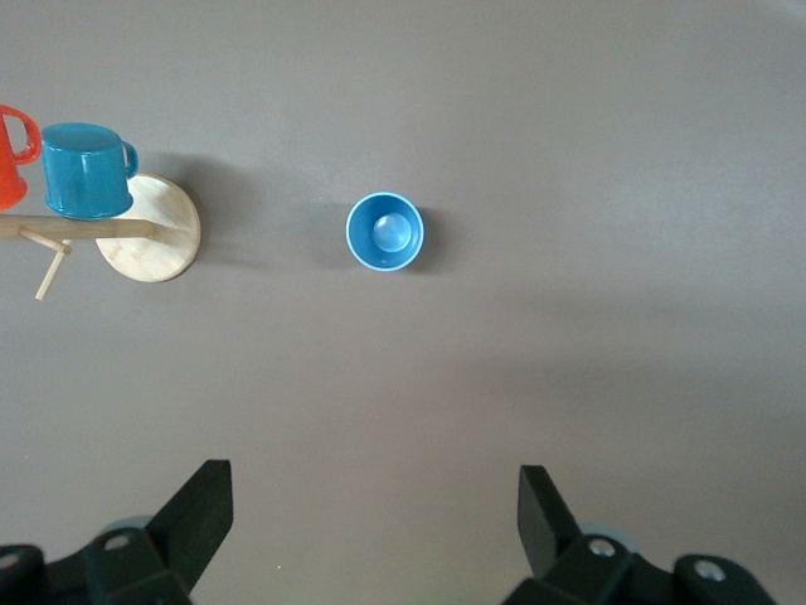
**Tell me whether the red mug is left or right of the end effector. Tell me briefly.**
Should be left.

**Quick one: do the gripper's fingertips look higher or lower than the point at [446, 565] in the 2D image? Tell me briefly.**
The gripper's fingertips are higher in the 2D image.

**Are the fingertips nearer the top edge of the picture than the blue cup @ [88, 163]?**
No.

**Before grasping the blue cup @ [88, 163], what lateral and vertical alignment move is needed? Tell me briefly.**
Needs 11.0 in to the left and 6.6 in up to point at the blue cup @ [88, 163].

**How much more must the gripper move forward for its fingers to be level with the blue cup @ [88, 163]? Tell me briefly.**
Approximately 11.4 in.

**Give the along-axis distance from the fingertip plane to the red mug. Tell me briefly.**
The red mug: 7.8 in.

